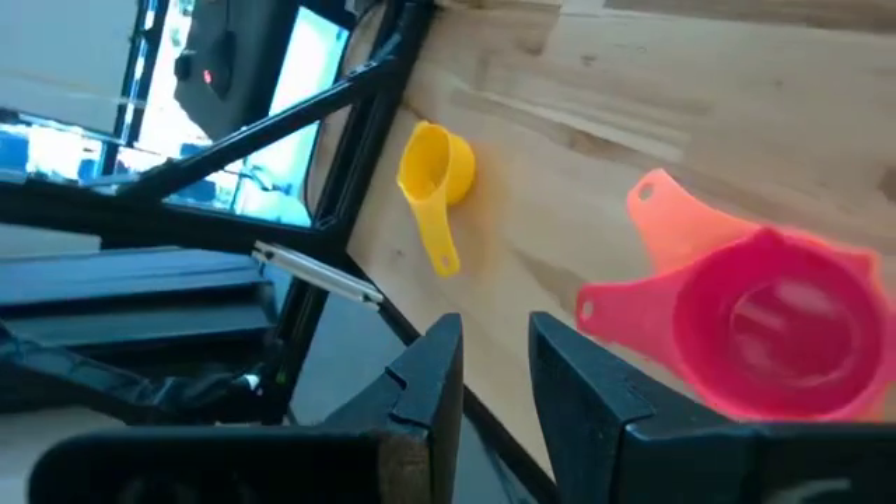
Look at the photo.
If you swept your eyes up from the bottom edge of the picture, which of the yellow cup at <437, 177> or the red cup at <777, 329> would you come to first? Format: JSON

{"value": "the red cup"}

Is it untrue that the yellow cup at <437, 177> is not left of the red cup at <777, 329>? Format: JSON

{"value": "yes"}

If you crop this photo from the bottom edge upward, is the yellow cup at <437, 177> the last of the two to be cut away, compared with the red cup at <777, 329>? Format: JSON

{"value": "yes"}

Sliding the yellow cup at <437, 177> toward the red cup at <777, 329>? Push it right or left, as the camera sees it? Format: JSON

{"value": "right"}

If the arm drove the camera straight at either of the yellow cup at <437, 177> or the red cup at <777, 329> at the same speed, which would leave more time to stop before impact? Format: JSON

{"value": "the yellow cup"}

